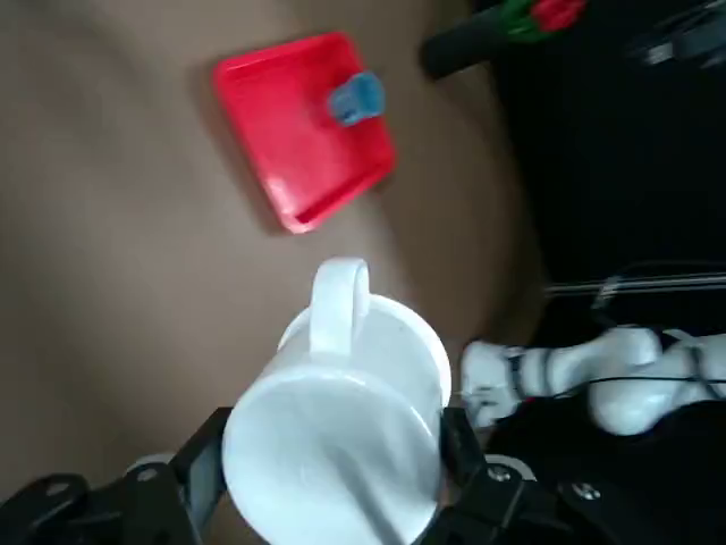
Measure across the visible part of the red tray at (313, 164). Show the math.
Actual span: about 25.7 cm
Opposite edges: (274, 47), (347, 201)
Span in the image = sqrt((347 - 274)^2 + (201 - 47)^2) = 170 px
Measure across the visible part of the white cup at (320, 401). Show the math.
Actual span: about 5.7 cm
Opposite edges: (244, 394), (440, 414)
Span in the image = sqrt((440 - 244)^2 + (414 - 394)^2) = 197 px
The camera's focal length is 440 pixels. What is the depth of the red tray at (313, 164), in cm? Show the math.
Distance from the camera = focal length * actual span / span in the image = 440 * 25.7 / 170 = 66.5 cm
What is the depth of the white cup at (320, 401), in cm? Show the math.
Distance from the camera = focal length * actual span / span in the image = 440 * 5.7 / 197 = 12.7 cm
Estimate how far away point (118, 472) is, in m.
0.48
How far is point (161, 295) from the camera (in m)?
0.53
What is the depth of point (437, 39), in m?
1.01
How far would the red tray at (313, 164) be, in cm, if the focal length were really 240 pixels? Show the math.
Distance from the camera = focal length * actual span / span in the image = 240 * 25.7 / 170 = 36.3 cm
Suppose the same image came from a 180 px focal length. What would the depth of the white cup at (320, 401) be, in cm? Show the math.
Distance from the camera = focal length * actual span / span in the image = 180 * 5.7 / 197 = 5.2 cm
